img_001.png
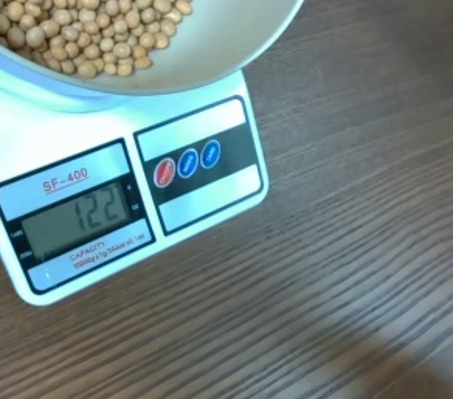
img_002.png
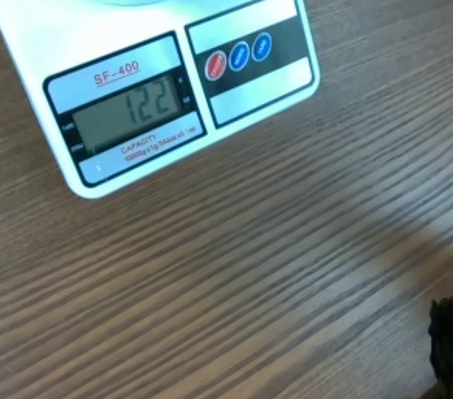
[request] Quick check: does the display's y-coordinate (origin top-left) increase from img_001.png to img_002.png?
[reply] No.
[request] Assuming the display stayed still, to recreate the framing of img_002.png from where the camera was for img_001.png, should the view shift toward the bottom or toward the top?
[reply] Toward the bottom.
